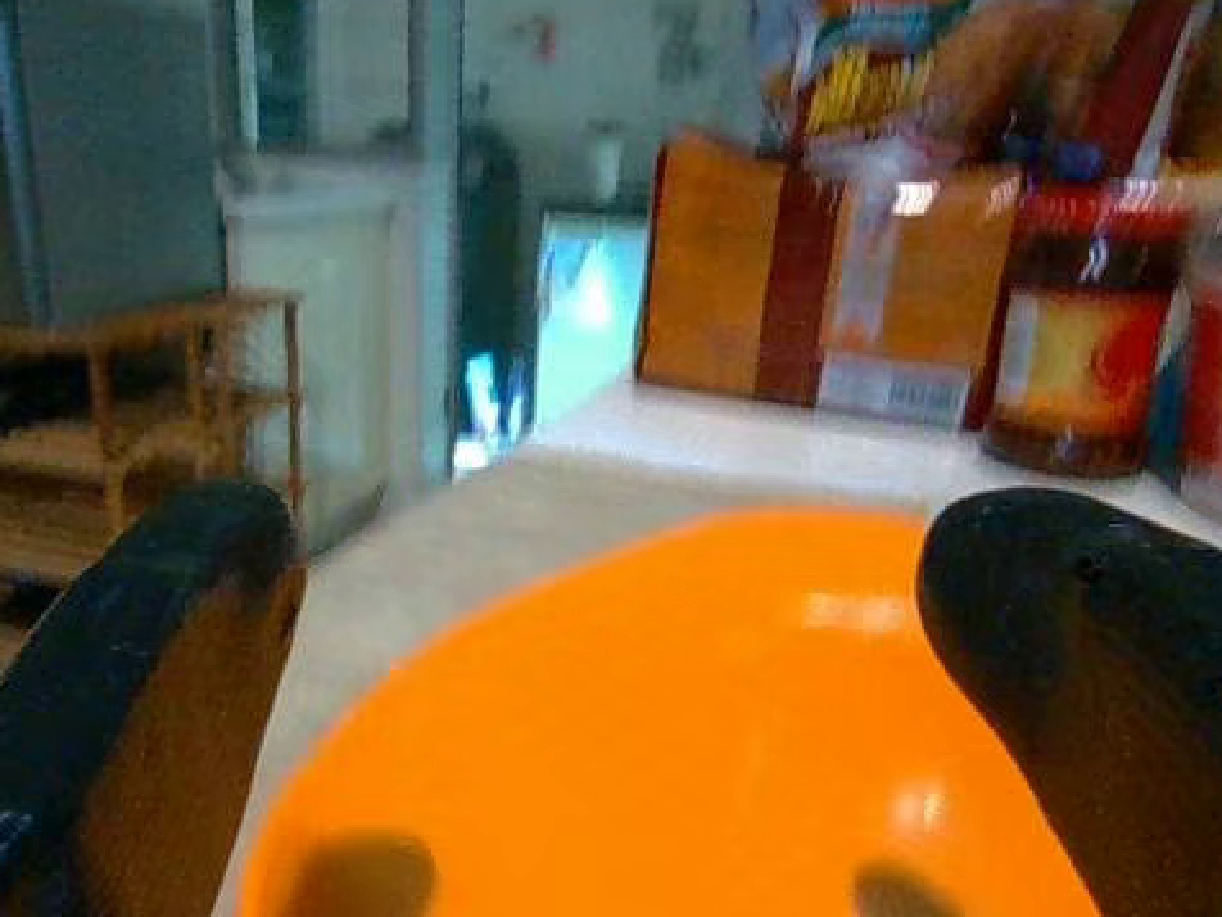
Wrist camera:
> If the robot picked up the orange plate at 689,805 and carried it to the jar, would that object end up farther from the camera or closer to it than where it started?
Farther.
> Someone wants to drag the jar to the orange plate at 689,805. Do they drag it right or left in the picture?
Left.
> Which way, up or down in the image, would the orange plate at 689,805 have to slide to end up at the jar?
Up.
